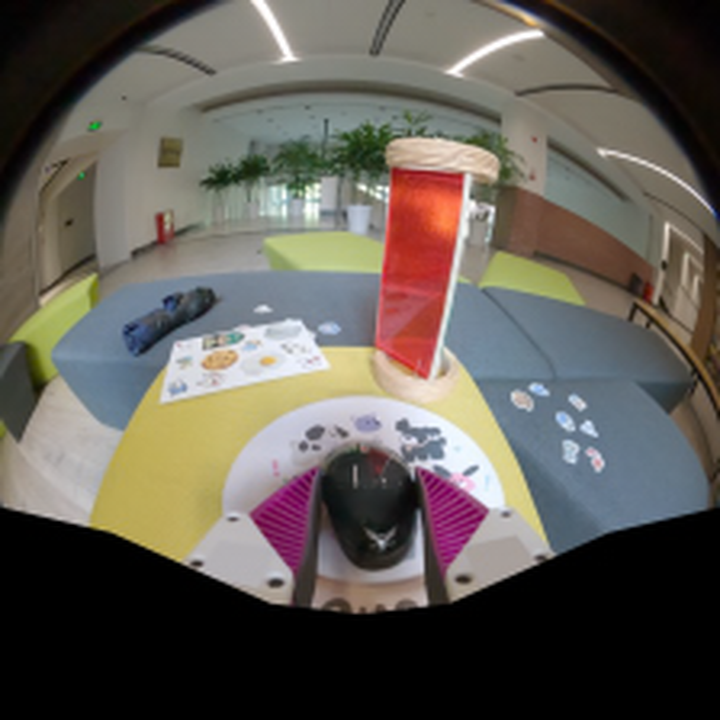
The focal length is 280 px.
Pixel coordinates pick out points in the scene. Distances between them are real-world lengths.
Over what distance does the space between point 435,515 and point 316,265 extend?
2.855 ft

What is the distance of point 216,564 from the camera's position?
61 millimetres

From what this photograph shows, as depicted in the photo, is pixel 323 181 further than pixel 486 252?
Yes

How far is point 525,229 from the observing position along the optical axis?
384.6 centimetres

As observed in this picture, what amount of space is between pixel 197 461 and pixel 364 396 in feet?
0.602

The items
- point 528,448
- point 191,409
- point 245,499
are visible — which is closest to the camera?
point 245,499

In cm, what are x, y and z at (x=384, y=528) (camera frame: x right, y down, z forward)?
(1.2, 8.4, 12.0)

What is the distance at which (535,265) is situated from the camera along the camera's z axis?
1348 mm

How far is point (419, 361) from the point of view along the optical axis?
0.293 m

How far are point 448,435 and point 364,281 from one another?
22.37 inches

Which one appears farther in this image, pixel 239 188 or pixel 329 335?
pixel 239 188

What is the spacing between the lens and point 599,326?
0.704m

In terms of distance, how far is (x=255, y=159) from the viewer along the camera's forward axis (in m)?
4.598

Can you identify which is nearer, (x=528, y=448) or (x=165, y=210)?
(x=528, y=448)

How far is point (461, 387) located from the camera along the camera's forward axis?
332 mm

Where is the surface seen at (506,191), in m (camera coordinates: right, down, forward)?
(2.518, -2.906, 3.717)

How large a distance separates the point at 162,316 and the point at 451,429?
21.25 inches

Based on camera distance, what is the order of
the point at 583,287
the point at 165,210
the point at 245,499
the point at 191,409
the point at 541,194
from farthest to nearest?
the point at 165,210
the point at 541,194
the point at 583,287
the point at 191,409
the point at 245,499

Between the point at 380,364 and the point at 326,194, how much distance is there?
18.340 ft

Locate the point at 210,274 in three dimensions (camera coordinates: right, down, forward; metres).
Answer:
(-0.480, -0.270, 0.779)

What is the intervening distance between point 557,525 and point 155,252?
512.7 centimetres

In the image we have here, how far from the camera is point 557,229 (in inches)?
159.21

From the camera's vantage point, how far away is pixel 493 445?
0.258 m
